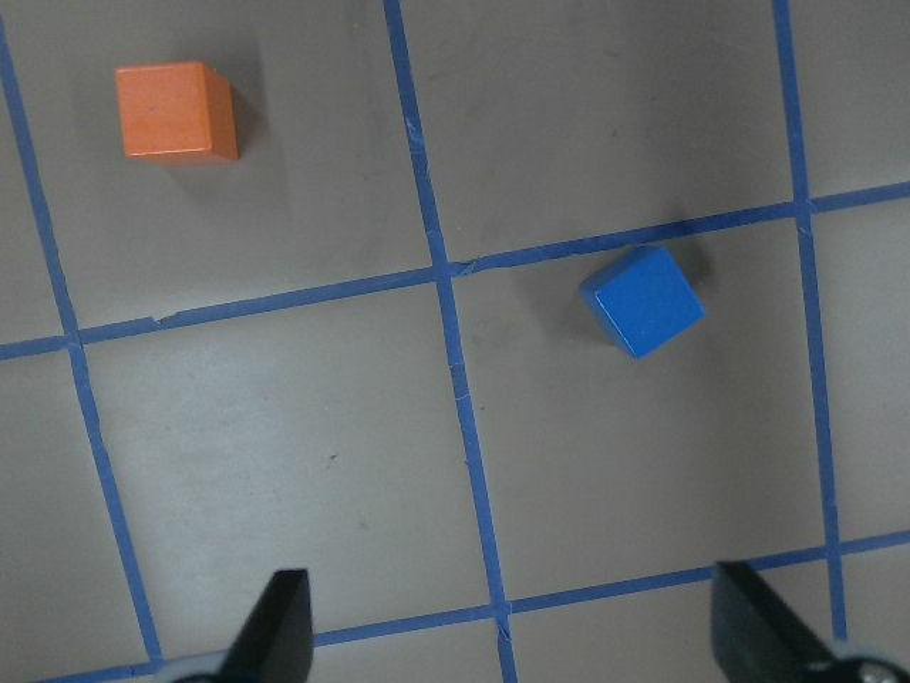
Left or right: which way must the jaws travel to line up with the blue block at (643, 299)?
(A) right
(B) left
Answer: (A)
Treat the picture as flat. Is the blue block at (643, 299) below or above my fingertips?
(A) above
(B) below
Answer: (A)
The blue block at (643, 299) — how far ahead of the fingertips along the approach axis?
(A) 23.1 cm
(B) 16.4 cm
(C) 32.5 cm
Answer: (A)
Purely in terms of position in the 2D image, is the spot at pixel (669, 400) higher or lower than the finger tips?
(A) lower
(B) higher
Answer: (B)
